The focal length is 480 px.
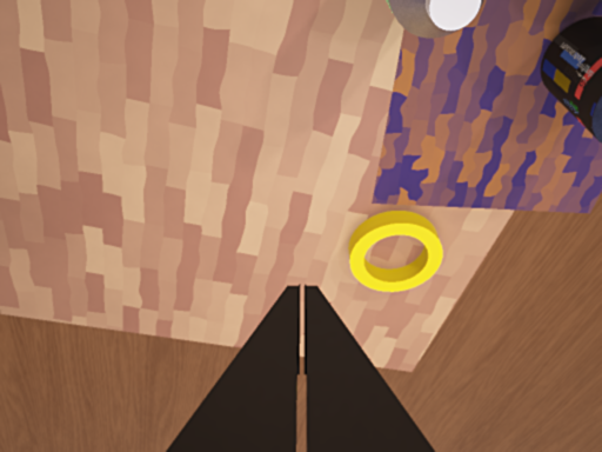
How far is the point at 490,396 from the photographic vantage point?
2206mm

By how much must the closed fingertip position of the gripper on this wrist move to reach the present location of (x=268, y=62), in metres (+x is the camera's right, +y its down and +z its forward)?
(-0.030, -0.171, 0.302)

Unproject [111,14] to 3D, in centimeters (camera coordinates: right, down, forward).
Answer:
(-16.5, -18.4, 42.0)

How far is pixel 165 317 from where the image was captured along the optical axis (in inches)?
26.26

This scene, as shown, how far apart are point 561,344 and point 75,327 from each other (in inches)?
76.73

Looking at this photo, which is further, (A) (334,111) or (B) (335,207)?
(B) (335,207)

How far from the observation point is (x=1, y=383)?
2126mm

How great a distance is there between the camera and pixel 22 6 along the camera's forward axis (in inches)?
16.38

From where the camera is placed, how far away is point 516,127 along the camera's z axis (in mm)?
489

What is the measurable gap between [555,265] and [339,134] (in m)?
1.50

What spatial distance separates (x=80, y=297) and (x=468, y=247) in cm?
50.4

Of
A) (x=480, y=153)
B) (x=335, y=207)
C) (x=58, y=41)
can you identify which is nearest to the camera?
(x=58, y=41)

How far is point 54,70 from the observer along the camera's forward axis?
17.74 inches

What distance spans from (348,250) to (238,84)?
237 millimetres

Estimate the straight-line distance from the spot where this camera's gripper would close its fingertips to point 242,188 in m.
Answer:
0.40

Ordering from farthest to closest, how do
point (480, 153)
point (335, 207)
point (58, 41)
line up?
point (335, 207), point (480, 153), point (58, 41)

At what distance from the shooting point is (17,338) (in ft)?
6.35

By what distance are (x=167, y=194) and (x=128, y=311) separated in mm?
211

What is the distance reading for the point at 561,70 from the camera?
1.344 feet

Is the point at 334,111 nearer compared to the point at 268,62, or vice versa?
the point at 268,62

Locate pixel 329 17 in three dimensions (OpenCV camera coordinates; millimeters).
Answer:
(25, -182, 422)

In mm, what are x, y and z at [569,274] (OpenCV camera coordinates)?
(960, 174, 1727)

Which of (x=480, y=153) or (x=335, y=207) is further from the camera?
(x=335, y=207)

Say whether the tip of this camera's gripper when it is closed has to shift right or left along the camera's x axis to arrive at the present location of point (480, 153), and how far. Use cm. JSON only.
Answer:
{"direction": "right", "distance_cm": 18.8}

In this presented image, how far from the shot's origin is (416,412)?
2.29m

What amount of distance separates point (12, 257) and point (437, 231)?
1.706 feet
